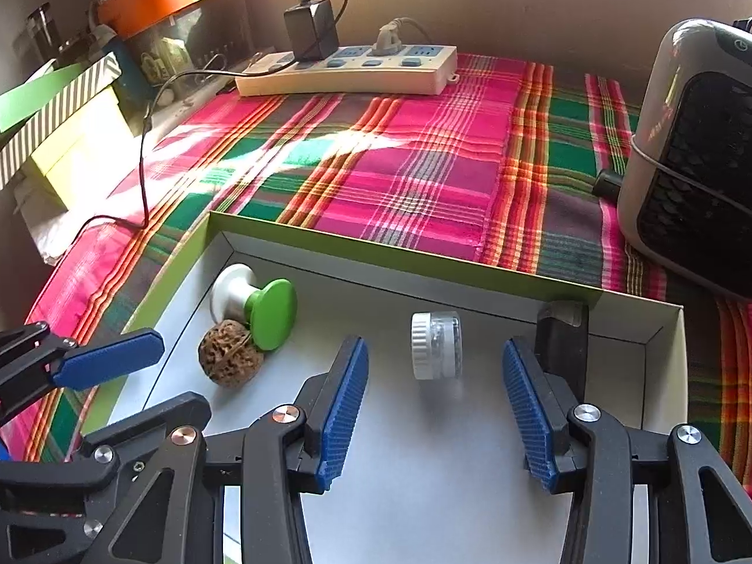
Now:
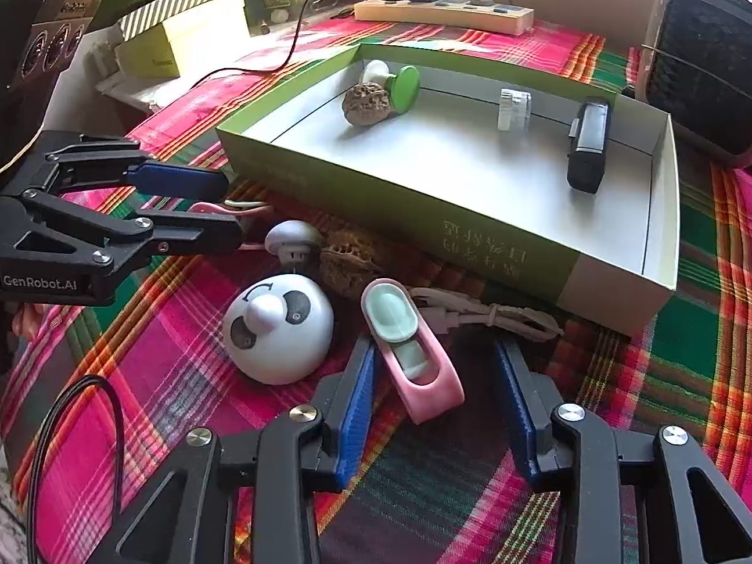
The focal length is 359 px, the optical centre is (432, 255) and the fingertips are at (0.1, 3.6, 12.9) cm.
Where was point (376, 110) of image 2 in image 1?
[241, 374]
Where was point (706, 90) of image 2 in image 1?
[728, 225]
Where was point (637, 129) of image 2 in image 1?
[628, 324]
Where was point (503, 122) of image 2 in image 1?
[422, 374]
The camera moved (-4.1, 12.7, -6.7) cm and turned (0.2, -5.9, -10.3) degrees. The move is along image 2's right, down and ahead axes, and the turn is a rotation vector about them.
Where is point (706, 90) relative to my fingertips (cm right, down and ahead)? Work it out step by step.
In image 1: (728, 225)
Lens distortion: too large to triangulate
Depth by eye ~ 17.6 cm
Right of the camera ~ 19.3 cm
Down from the camera ~ -11.6 cm
Offset = (right, down, depth) - fingertips = (19.3, -11.6, 17.6) - (0.1, 3.6, 12.9) = (19.2, -15.2, 4.7) cm
Between the fingers? no
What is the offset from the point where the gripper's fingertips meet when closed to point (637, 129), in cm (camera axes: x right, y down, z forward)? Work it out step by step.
In image 1: (628, 324)
Lens distortion: too large to triangulate
Depth by eye ~ 19.4 cm
Right of the camera ~ 13.3 cm
Down from the camera ~ -8.1 cm
Offset = (right, down, depth) - fingertips = (13.3, -8.1, 19.4) - (0.1, 3.6, 12.9) = (13.2, -11.7, 6.5) cm
Between the fingers? no
